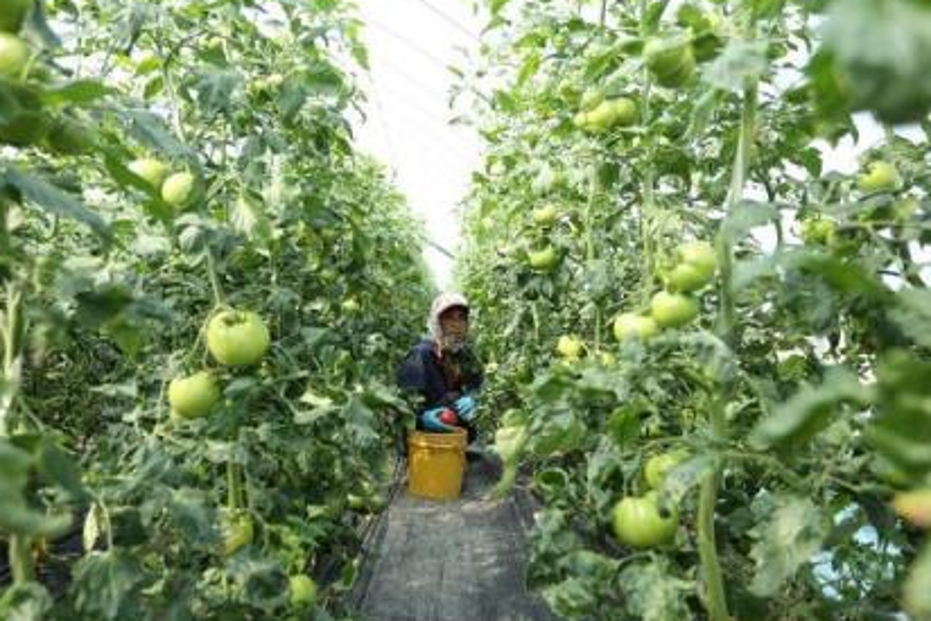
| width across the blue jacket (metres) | 0.42 |
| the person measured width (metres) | 0.42 |
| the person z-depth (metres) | 4.84 |
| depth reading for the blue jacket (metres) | 4.73 |
